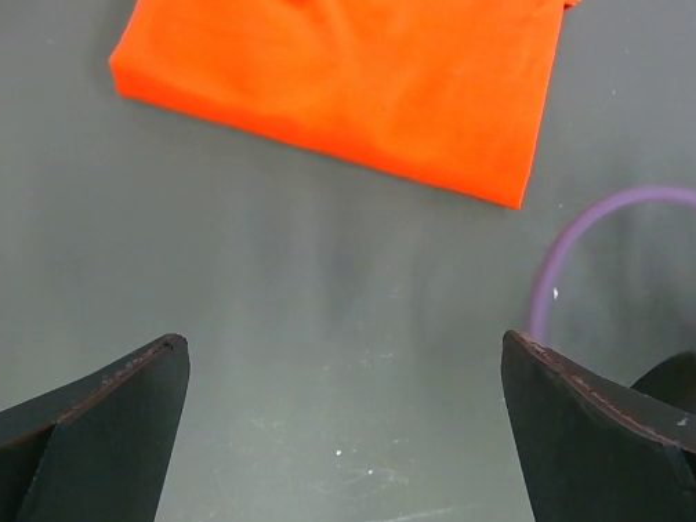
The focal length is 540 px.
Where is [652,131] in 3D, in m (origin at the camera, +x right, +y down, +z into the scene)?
(0.191, -0.081, 0.341)

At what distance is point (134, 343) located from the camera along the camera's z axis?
24.8 centimetres

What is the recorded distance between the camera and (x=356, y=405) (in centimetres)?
28.1

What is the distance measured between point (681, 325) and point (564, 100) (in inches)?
6.45

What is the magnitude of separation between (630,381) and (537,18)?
0.727 ft

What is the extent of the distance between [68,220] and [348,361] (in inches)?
5.92

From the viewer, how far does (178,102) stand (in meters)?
0.23

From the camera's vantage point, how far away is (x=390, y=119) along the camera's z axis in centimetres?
25.7

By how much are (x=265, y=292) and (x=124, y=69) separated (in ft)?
0.38

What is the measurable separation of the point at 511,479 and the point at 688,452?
26.6 centimetres

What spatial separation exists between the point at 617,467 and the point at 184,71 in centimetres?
21.3

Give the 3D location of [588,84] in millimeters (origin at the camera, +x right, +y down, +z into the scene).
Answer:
(144, -105, 327)

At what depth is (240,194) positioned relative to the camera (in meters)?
0.26

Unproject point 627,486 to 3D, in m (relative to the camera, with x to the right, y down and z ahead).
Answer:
(0.042, 0.034, 0.081)

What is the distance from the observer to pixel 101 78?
0.25 m

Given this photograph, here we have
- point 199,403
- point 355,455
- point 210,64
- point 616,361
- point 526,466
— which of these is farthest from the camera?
point 616,361

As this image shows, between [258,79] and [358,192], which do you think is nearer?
[258,79]

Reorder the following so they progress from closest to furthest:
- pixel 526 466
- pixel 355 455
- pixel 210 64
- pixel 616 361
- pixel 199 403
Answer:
pixel 526 466, pixel 210 64, pixel 199 403, pixel 355 455, pixel 616 361

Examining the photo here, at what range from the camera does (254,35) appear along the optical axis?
0.767ft

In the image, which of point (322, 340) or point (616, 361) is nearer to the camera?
point (322, 340)

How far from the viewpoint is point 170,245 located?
0.25 metres

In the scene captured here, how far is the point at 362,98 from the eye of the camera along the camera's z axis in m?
0.25

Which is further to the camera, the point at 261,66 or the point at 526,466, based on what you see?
the point at 261,66
